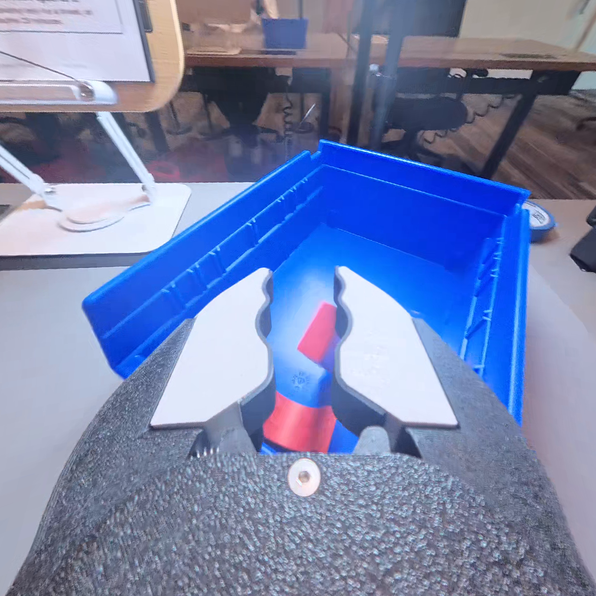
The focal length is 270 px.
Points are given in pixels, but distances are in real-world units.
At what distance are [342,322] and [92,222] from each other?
394 mm

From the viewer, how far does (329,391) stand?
0.729 feet

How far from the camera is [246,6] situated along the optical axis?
111.6cm

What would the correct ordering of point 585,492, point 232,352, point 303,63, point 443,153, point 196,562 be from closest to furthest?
1. point 196,562
2. point 232,352
3. point 585,492
4. point 303,63
5. point 443,153

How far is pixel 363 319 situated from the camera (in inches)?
3.67

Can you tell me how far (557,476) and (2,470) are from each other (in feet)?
1.235

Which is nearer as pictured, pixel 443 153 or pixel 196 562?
pixel 196 562

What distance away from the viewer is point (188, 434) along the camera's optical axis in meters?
0.063

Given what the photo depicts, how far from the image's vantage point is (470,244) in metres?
0.283

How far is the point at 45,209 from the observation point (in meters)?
0.382

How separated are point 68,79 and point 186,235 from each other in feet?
0.599

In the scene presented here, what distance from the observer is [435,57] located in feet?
3.820

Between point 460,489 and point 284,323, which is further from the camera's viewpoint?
point 284,323

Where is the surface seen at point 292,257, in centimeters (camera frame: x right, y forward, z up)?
(-0.6, 32.4, 4.9)

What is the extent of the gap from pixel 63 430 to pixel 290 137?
267.9 cm

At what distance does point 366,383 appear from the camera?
72 millimetres

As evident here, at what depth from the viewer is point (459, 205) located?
0.265m

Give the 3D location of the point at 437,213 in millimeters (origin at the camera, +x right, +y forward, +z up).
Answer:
(150, 282, 91)

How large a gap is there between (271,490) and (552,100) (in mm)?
5376

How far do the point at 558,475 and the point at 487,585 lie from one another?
22.7 cm

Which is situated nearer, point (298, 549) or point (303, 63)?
point (298, 549)

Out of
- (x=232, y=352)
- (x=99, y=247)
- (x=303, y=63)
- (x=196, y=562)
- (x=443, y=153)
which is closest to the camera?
(x=196, y=562)

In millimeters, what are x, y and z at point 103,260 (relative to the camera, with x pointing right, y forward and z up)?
(-228, 322, 44)
